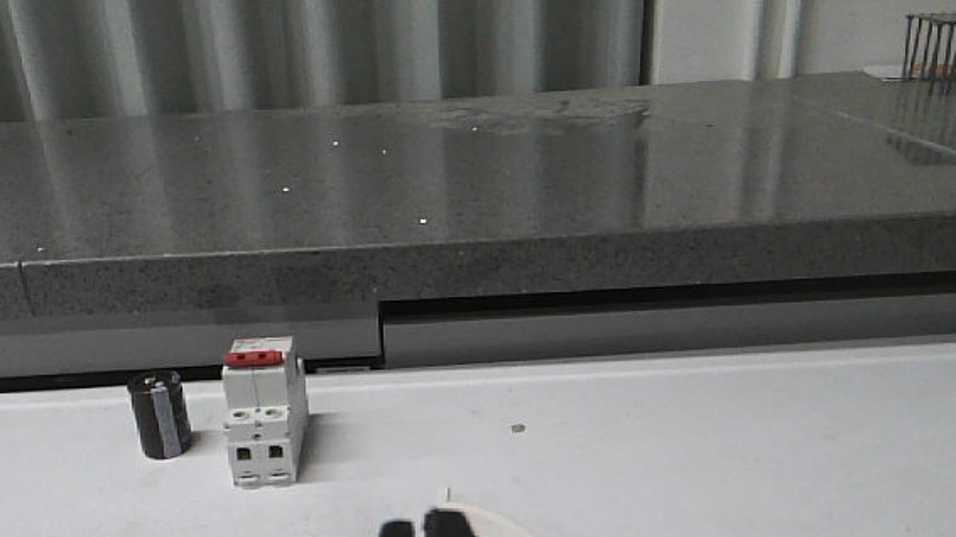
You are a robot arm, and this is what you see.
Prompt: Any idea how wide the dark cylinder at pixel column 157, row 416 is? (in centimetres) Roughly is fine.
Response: 3

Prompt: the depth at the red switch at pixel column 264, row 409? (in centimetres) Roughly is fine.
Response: 45

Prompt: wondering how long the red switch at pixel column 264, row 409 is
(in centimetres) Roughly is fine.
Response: 8

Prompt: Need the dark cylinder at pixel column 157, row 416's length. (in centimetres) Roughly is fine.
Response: 5

